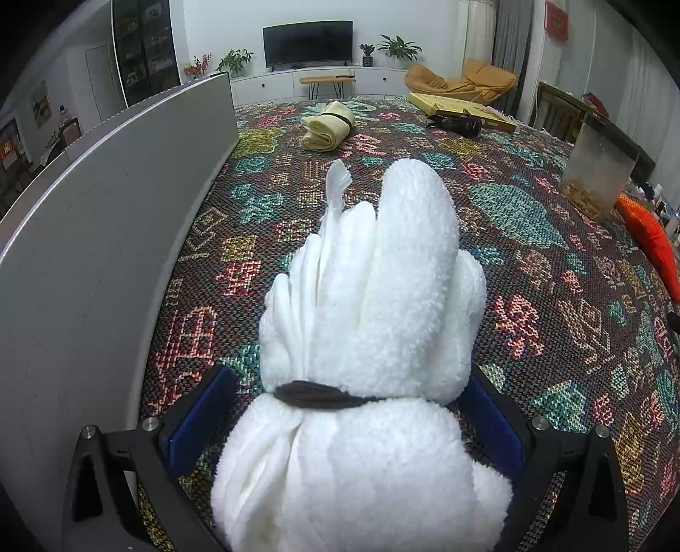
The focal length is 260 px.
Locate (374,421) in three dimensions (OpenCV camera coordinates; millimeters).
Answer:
(8, 32, 60)

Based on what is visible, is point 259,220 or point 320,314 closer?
point 320,314

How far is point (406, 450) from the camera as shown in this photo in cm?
5.3

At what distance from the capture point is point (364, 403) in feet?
0.21

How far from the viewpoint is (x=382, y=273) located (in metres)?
0.08

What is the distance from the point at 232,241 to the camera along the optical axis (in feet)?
0.54

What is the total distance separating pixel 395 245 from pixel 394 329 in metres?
0.03

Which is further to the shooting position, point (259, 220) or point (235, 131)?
point (235, 131)

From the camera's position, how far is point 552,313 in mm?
130

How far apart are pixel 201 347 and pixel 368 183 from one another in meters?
0.17

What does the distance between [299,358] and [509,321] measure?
0.393ft

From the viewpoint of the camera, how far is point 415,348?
69 mm

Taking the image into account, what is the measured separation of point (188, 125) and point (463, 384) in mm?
240

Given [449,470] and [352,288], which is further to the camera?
[352,288]

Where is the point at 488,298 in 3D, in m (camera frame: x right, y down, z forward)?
(0.085, 0.004, 0.137)

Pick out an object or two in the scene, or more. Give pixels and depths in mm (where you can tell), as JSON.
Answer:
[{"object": "patterned tablecloth", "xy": [553, 272], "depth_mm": 150}, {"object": "dark band", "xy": [317, 395]}, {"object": "white towel roll", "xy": [383, 331], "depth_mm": 71}, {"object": "yellow towel roll", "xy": [327, 125], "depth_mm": 222}]

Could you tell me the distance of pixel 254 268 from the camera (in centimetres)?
15.0

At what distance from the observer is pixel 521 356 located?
11.5 centimetres
